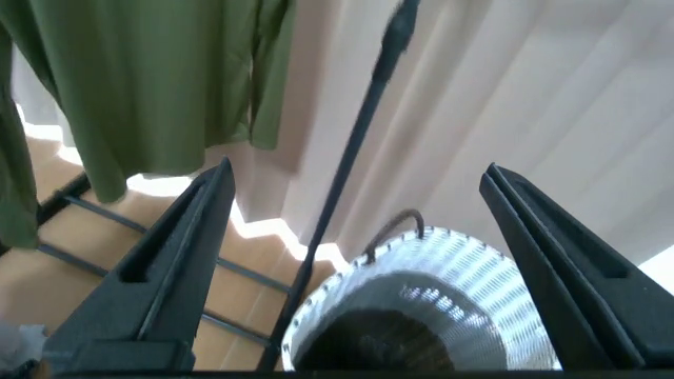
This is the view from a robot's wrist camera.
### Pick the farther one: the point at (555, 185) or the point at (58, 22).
The point at (555, 185).

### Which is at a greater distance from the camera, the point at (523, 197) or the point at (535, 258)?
The point at (523, 197).

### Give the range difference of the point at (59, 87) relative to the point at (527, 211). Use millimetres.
347mm.

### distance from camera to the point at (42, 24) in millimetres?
435mm.

